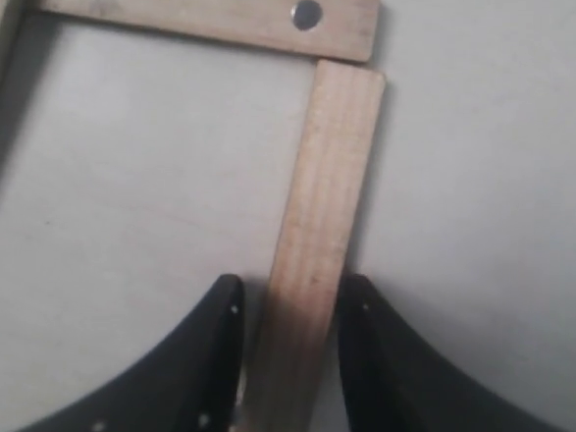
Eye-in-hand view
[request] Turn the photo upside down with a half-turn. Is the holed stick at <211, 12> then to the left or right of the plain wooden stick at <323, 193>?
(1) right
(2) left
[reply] 1
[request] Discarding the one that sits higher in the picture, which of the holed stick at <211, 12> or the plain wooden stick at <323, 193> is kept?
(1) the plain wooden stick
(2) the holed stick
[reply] 1
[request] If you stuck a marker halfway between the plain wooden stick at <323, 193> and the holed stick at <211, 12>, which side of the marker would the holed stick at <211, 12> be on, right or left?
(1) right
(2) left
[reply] 2
